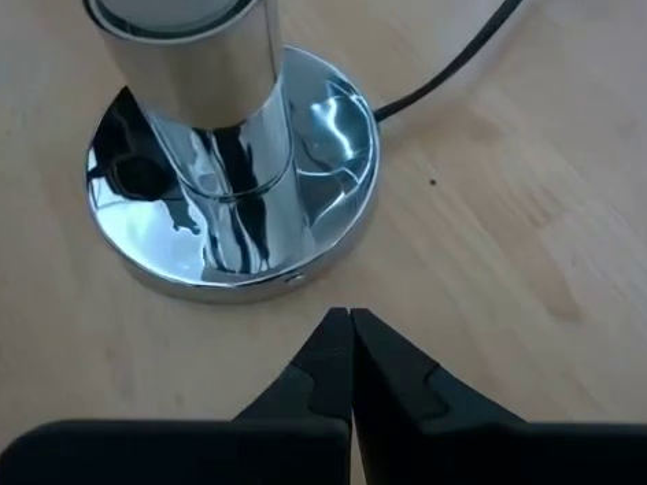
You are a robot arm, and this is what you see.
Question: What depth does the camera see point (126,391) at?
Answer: roughly 0.130 metres

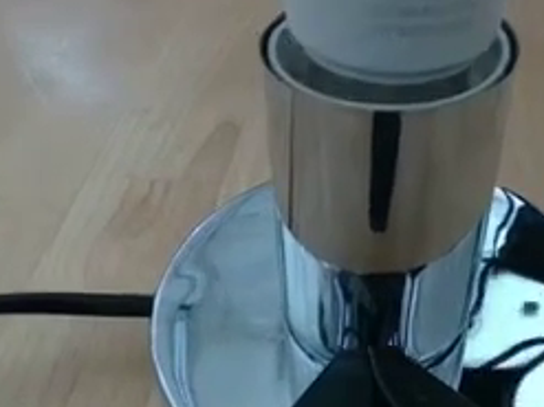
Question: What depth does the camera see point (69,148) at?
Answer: roughly 0.234 metres

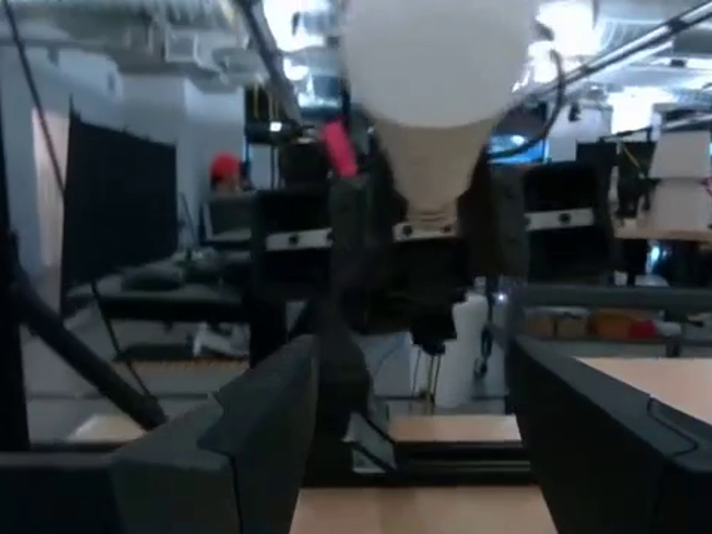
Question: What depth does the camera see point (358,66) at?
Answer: roughly 0.139 metres

